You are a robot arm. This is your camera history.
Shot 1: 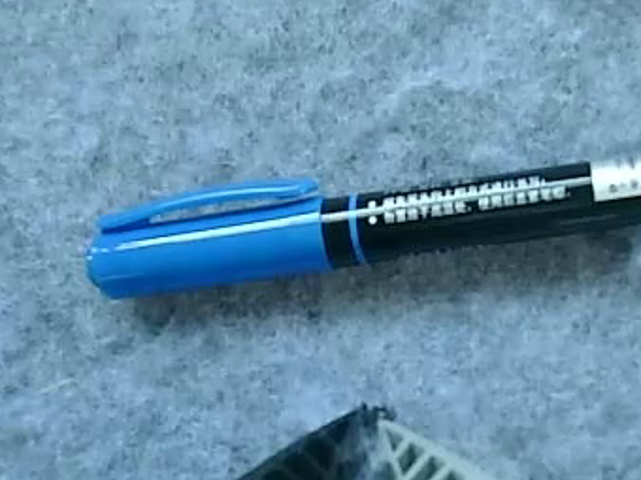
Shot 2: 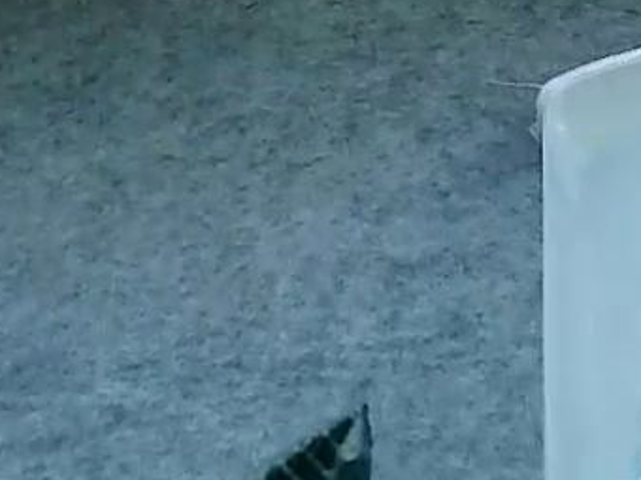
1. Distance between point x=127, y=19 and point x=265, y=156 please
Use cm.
Roughly 11.9 centimeters.
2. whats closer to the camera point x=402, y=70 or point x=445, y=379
Point x=445, y=379.
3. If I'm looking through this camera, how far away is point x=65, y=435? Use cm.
Roughly 24.8 centimeters.
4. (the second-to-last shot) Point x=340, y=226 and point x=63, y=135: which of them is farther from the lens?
Point x=63, y=135.
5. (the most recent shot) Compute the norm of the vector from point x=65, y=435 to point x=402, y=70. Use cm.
Roughly 17.8 centimeters.
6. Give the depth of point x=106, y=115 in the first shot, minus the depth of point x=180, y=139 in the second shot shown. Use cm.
-17.3 centimeters.
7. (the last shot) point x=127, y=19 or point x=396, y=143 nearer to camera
Point x=396, y=143.
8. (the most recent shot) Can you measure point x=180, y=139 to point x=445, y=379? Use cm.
Roughly 14.8 centimeters.
